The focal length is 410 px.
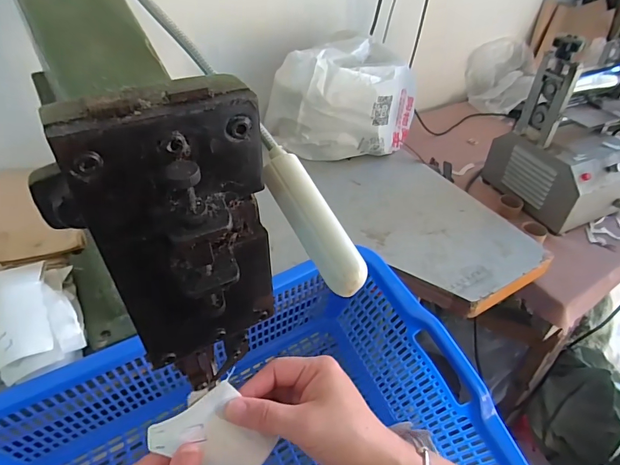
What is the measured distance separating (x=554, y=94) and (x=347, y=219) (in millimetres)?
389

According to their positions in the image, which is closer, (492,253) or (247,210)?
(247,210)

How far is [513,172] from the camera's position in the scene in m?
0.739

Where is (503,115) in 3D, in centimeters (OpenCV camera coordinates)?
(51.2, -30.9, 103.7)

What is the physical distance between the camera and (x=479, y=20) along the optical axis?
1018 millimetres

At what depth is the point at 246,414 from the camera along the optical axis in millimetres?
285

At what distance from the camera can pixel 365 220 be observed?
658 mm

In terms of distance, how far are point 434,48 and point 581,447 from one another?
1013mm

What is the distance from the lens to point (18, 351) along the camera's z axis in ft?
1.351

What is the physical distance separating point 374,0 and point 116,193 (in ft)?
2.696

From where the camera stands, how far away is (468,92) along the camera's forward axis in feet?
3.622

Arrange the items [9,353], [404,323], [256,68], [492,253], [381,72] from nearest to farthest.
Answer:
1. [9,353]
2. [404,323]
3. [492,253]
4. [381,72]
5. [256,68]

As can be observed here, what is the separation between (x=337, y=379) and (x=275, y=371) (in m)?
0.048

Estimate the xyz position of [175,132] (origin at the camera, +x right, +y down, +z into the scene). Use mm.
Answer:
(-50, -38, 158)

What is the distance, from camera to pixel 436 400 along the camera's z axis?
522mm

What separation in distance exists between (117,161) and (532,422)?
1039mm

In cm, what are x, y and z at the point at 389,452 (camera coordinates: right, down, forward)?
(5.6, 15.4, 28.0)

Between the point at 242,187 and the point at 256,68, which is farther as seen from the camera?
the point at 256,68

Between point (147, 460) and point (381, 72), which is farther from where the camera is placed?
point (381, 72)

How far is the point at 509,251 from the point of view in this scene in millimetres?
594

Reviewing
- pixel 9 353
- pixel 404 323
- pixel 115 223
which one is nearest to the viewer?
pixel 115 223

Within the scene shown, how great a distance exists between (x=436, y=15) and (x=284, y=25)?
0.483m

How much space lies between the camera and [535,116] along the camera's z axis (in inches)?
26.50
